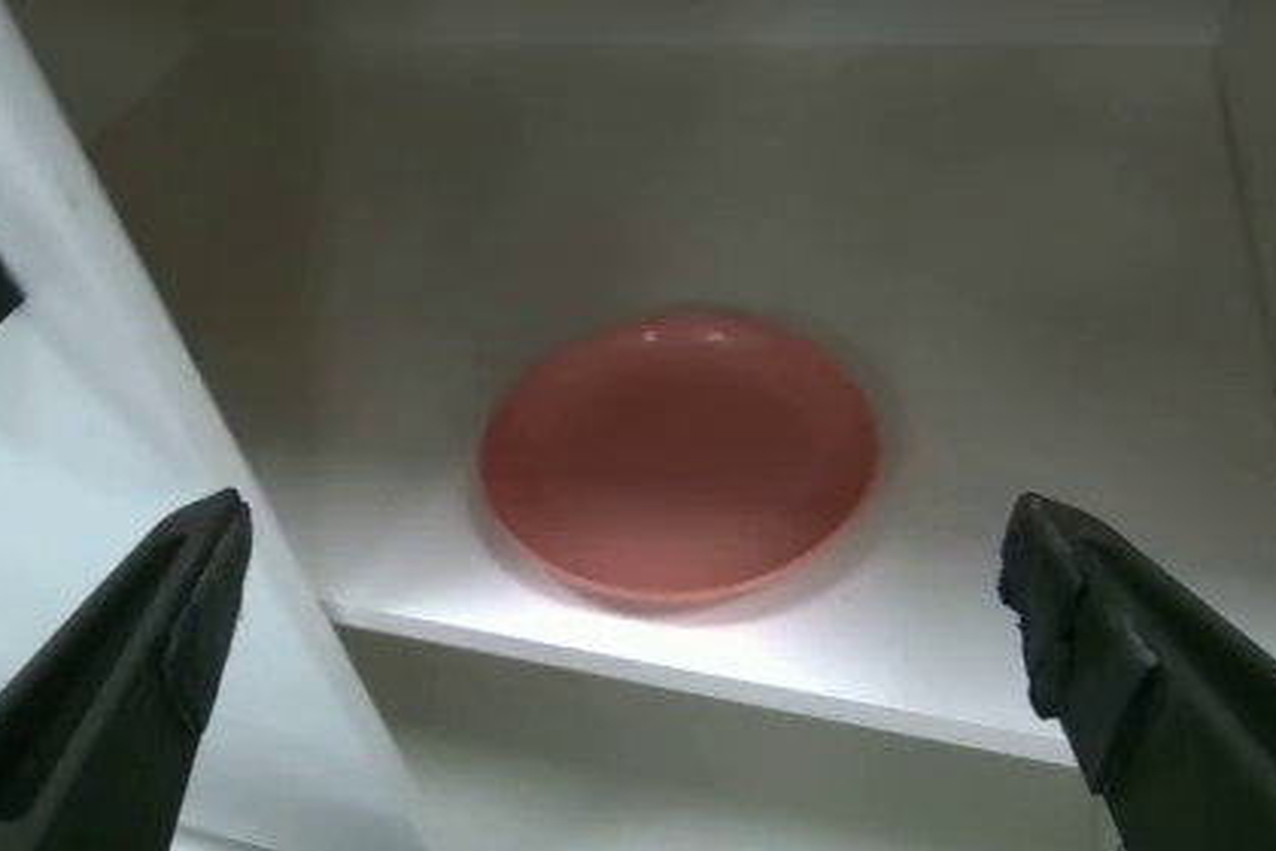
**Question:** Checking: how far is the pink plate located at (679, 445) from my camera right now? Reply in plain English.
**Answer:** The pink plate located at (679, 445) lies at roughly 0.410 m from the camera.

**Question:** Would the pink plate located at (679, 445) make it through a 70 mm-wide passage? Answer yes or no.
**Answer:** no

